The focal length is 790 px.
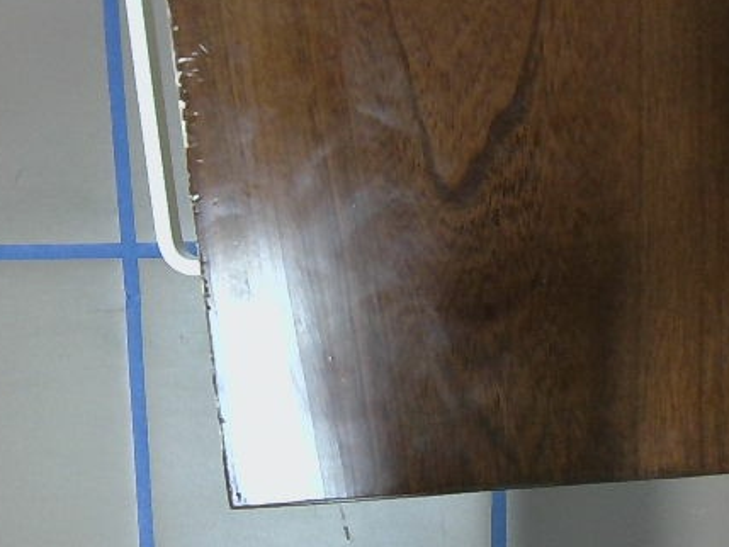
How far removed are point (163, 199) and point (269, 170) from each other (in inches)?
4.34

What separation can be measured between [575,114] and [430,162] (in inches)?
2.21

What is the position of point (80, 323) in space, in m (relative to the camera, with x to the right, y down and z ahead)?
(-0.189, 0.034, 0.539)

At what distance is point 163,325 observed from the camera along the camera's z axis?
1.747 ft

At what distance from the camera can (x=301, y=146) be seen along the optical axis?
30.0cm

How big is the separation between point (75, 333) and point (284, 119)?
30.6cm

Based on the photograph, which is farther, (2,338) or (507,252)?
(2,338)

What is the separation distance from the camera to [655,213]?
29.0 centimetres

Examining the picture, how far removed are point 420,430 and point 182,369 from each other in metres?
0.27

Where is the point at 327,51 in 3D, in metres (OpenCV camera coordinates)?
(-0.014, -0.082, 0.296)

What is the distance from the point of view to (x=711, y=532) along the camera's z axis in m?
0.51

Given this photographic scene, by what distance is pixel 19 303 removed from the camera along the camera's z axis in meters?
0.54

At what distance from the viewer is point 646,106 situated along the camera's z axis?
287mm

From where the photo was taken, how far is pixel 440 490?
0.31 meters

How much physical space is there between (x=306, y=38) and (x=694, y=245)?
16.4 centimetres

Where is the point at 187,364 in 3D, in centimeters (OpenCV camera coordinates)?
(-11.8, 6.1, 53.3)

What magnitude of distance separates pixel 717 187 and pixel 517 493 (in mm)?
294

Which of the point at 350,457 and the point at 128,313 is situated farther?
the point at 128,313

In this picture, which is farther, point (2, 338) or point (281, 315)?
point (2, 338)

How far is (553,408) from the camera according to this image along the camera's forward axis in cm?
30.0

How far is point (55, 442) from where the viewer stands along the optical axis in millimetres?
548
